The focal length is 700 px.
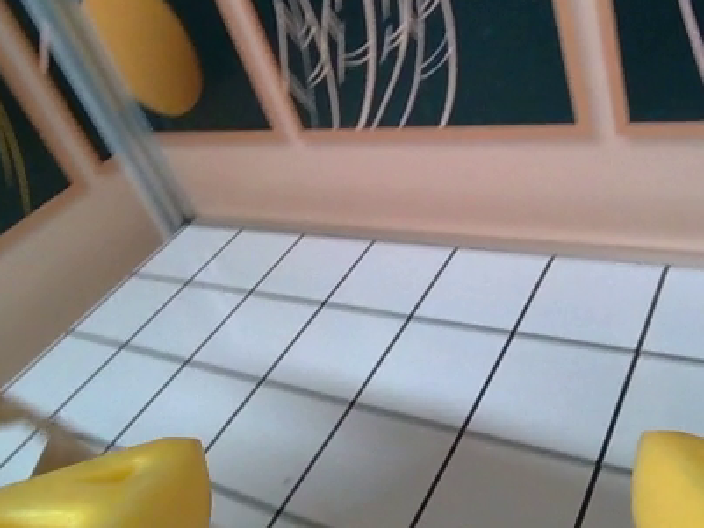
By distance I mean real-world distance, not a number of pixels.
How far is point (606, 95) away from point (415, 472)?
323 mm

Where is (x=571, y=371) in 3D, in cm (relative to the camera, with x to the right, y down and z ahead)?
(16.3, 7.9, 50.9)

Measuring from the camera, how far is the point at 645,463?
0.288 feet

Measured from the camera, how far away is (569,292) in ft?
1.88

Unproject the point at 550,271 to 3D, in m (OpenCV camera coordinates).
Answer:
(0.175, 0.006, 0.602)

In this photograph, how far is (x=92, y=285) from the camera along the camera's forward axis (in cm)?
88.8

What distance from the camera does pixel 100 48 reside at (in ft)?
2.76

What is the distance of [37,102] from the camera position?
0.82 m

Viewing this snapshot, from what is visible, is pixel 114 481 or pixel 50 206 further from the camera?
pixel 50 206

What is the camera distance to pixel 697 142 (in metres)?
0.51

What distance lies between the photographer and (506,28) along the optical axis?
0.54 metres

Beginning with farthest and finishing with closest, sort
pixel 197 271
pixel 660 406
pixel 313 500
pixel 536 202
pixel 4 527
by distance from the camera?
pixel 197 271 → pixel 536 202 → pixel 313 500 → pixel 660 406 → pixel 4 527

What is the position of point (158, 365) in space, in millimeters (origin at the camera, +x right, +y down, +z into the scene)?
(-185, 97, 694)

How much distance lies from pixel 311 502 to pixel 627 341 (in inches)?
10.20

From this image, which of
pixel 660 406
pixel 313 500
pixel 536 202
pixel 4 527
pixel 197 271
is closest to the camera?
pixel 4 527

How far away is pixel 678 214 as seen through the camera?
1.843 ft

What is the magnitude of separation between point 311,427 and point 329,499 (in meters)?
0.07

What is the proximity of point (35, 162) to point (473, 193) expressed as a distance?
513 millimetres

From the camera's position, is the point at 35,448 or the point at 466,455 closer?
the point at 466,455

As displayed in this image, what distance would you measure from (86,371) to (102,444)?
123 mm

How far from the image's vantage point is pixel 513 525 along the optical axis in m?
0.43

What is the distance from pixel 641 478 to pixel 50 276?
85.6 centimetres

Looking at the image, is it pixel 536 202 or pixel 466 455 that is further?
pixel 536 202
